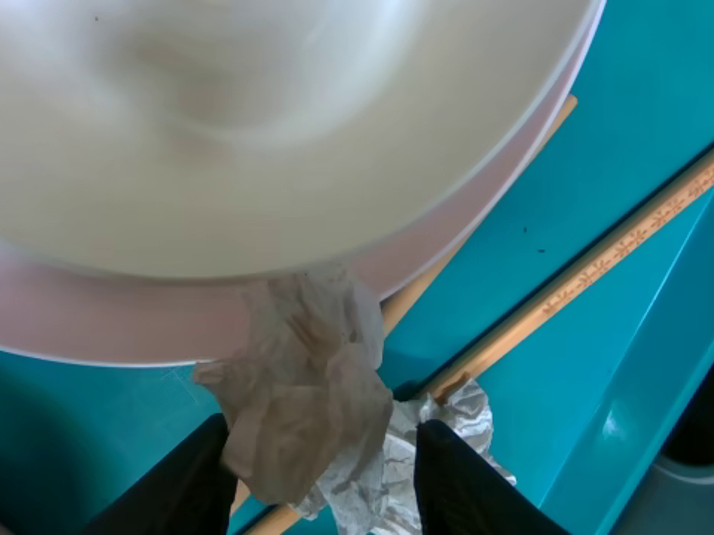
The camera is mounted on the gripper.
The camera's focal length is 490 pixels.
Check the wrist cam and decide if the hand goes up or down to aim at the crumpled white paper tissue located at (298,401). up
Tell me the horizontal and vertical moves to align the end effector with the white round dish located at (223,149). (Unit: centimetres) 2.4 centimeters to the left, 4.8 centimeters up
Lining up with the thin light wooden chopsticks located at (625,238) — what's the left/right and up/down move for the gripper, in centimetres? 8.5 centimeters to the right, 2.0 centimeters up
Give me the side offset to the crumpled white paper tissue located at (298,401), measured from the fingertips. (Unit: centimetres) 0.4 centimeters to the left
Would you say the teal flat plastic tray located at (699,75) is left or right of the gripper? right
Project the fingertip-to-teal flat plastic tray located at (699,75) vector onto the approach axis: how long is it, in centimetres? 6.7 centimeters
Relative to the claw's center line in the wrist camera, how far up or down is the teal flat plastic tray located at (699,75), in centimetres? 6.2 centimeters up
Would the hand remain short of the white round dish located at (223,149) following a 9 centimeters forward move along its axis? (yes/no) no
